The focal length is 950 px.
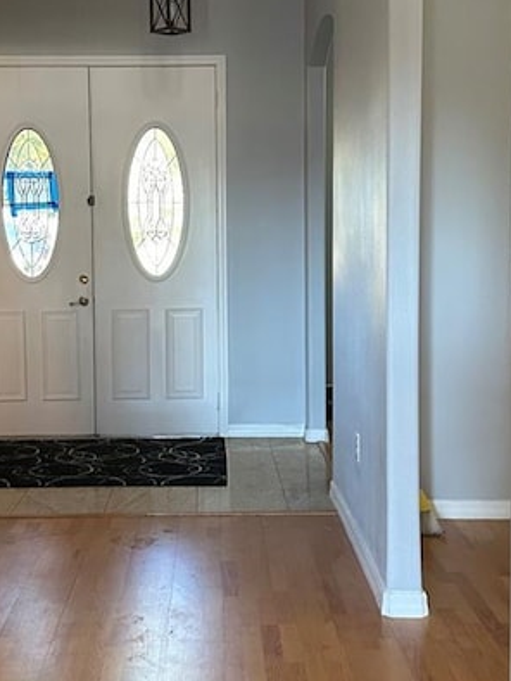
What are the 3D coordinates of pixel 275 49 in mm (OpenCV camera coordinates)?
(121, -1797, 5772)

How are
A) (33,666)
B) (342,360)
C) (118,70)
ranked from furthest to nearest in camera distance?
(118,70)
(342,360)
(33,666)

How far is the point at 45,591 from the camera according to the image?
3.52m

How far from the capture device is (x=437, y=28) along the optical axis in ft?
13.5

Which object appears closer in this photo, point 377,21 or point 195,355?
point 377,21

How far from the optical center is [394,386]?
3239 mm

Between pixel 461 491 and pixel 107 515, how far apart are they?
1.62m

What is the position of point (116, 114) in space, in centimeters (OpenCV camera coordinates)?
(-87, -141, 583)

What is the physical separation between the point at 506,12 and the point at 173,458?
2.99 meters

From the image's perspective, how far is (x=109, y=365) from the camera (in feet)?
19.9

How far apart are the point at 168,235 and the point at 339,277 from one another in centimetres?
189

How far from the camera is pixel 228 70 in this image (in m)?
5.79

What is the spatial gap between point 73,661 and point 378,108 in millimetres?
2080

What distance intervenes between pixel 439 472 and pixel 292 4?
3.05 metres

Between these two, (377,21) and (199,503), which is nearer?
(377,21)

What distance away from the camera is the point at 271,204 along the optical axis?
590 cm

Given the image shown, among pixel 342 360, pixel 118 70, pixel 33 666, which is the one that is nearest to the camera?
pixel 33 666

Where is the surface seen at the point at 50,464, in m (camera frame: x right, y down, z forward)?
(-1.17, 0.70, 5.42)

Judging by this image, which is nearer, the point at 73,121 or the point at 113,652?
the point at 113,652

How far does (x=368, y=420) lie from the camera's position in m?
3.68

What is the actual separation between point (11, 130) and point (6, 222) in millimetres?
572

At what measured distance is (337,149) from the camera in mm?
4309

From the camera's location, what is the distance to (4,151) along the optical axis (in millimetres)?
5819
